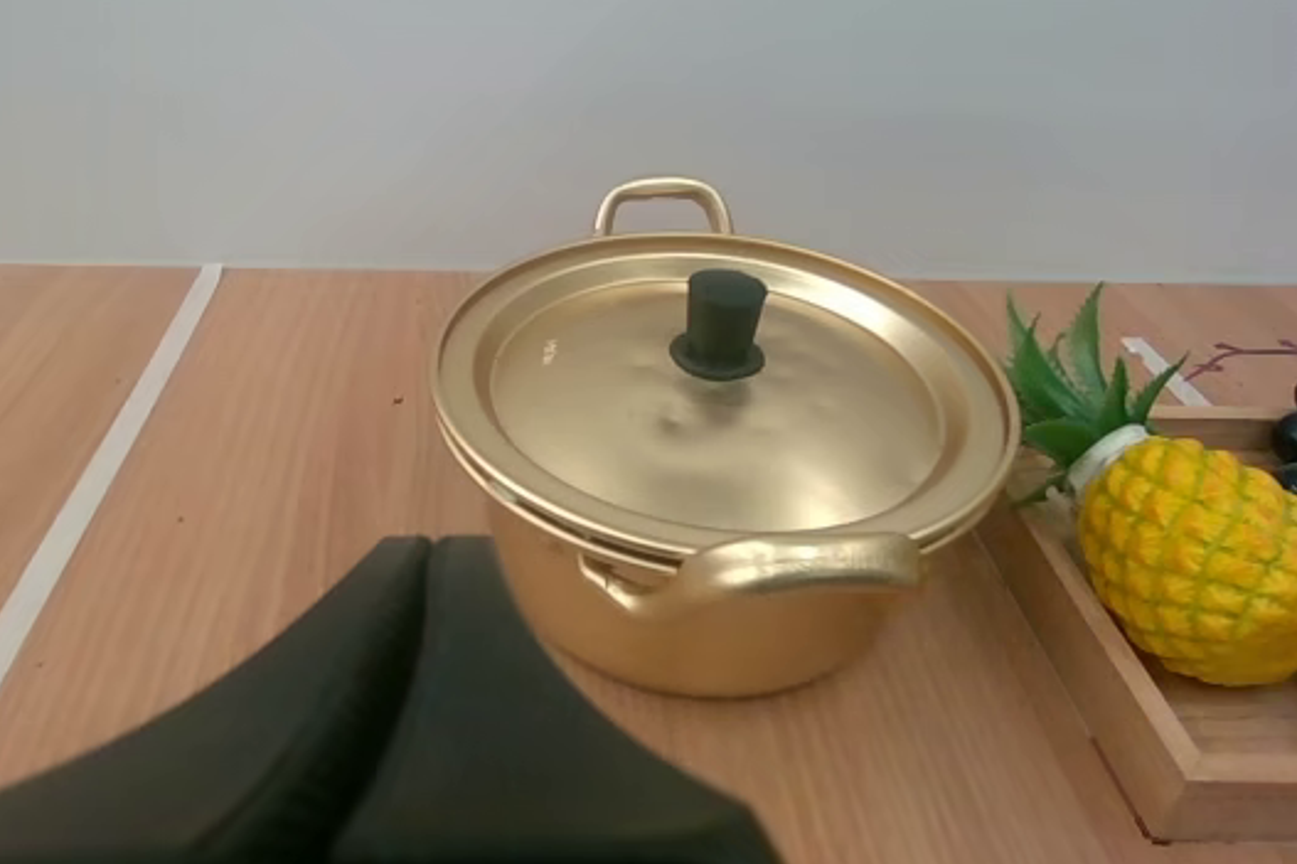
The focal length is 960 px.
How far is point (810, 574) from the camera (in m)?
0.199
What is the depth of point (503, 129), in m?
0.455
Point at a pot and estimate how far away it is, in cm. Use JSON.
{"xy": [719, 518], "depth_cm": 23.7}
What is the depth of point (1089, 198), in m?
0.480
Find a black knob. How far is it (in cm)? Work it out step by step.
Location: (719, 321)
Edges: (716, 380), (720, 269)
Size in pixels = √((720 − 716)² + (380 − 269)²) = 111 px
Physical size ≈ 3.2 cm
Depth = focal length × physical size / size in pixels = 960 × 3.2 / 111 = 27.7 cm
